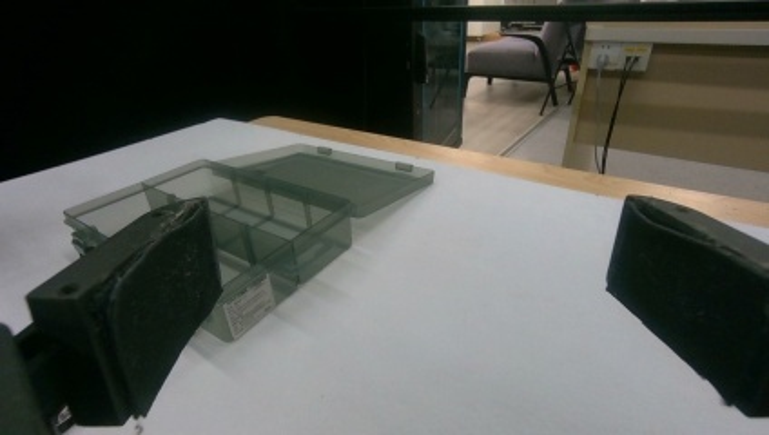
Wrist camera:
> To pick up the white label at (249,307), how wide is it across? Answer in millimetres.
Roughly 33 mm
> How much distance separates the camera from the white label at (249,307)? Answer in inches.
Roughly 9.6 in
